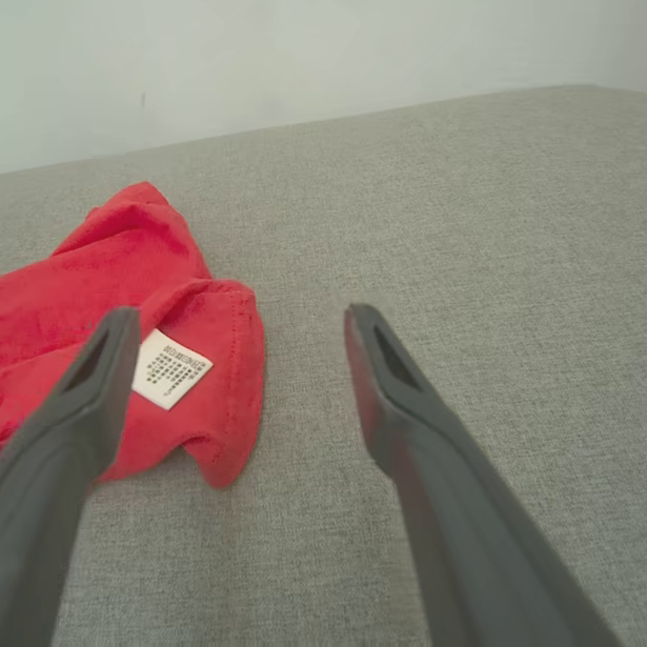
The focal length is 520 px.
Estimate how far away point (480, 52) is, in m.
0.575
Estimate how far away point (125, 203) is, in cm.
27.6
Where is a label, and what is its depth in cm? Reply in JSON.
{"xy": [167, 369], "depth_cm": 20.5}
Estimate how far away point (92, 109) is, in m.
0.615
